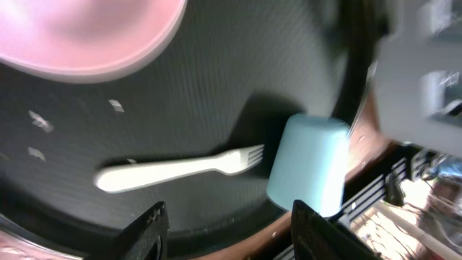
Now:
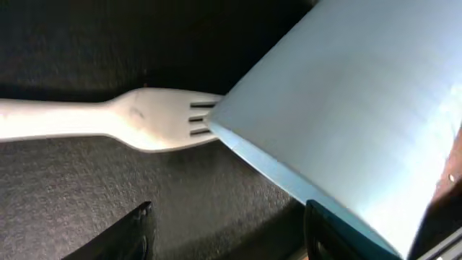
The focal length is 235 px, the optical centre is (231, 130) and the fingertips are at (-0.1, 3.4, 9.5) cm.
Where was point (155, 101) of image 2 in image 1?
[234, 154]
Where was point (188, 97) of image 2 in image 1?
[248, 150]
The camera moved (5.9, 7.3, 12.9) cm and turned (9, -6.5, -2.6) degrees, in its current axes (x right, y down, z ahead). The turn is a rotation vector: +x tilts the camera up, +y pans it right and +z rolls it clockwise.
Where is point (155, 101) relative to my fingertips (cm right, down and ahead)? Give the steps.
In image 1: (234, 154)
Lens distortion: small
Corrected for the turn = (234, 154) rotated by (-9, 6.5, 2.6) degrees = (259, 193)
Disparity in x = 259 − 155 = 104 px
Pixels from centre = 259 − 231 = 28 px
Depth = (focal length × move right − pixels from centre × move ahead) / disparity = (235 × 5.9 − 28 × 12.9) / 104 = (1386.5 − 361.2) / 104 = 1025.3 / 104 = 9.9 cm
Right of the camera = (x − centre x) × depth / focal length = (155 − 231) × 9.9 / 235 = -3.2 cm
Down from the camera = (y − centre y) × depth / focal length = (101 − 130) × 9.9 / 235 = -1.2 cm
Offset = (right, down, depth) − fingertips = (-3.2, -1.2, 9.9) − (-0.1, 3.4, 9.5) = (-3.1, -4.6, 0.4) cm
Between the fingers? no
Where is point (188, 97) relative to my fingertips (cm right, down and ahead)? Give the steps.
In image 1: (248, 150)
Lens distortion: small
Corrected for the turn = (248, 150) rotated by (-9, 6.5, 2.6) degrees = (274, 190)
Disparity in y = 190 − 97 = 93 px
Pixels from centre = 190 − 130 = 60 px
Depth = (focal length × move down − pixels from centre × move ahead) / disparity = (235 × 7.3 − 60 × 12.9) / 93 = (1715.5 − 774) / 93 = 941.5 / 93 = 10.1 cm
Right of the camera = (x − centre x) × depth / focal length = (188 − 231) × 10.1 / 235 = -1.8 cm
Down from the camera = (y − centre y) × depth / focal length = (97 − 130) × 10.1 / 235 = -1.4 cm
Offset = (right, down, depth) − fingertips = (-1.8, -1.4, 10.1) − (-0.1, 3.4, 9.5) = (-1.7, -4.8, 0.6) cm
Between the fingers? no
